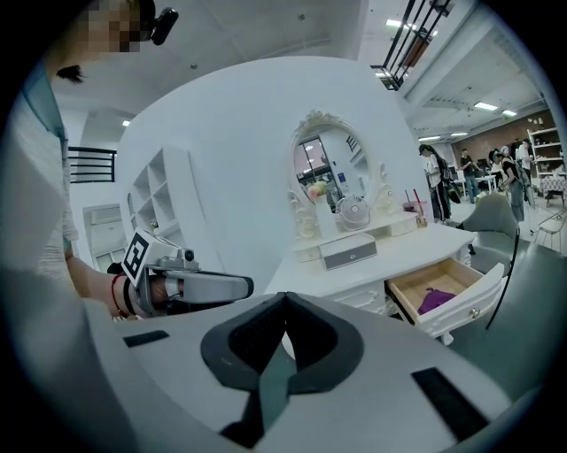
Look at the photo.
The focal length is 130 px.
Operator: So how far away from us is pixel 402,213 in this picture?
[1] 1398 mm
[2] 656 mm
Robot: [2] 656 mm
Operator: what is distance of pixel 296,227 to the camera
[1] 439 mm
[2] 855 mm
Robot: [2] 855 mm
Operator: How far back from pixel 362,115 is pixel 230,235 along the optical axis?
[1] 358 mm
[2] 765 mm
Robot: [1] 358 mm
Operator: So how far away from us is pixel 233,221 in this picture?
[1] 537 mm
[2] 968 mm
[3] 1744 mm
[4] 298 mm
Robot: [2] 968 mm
Operator: Judging from the image, how far is pixel 402,213 from pixel 194,274?
[1] 471 mm
[2] 980 mm
Robot: [2] 980 mm
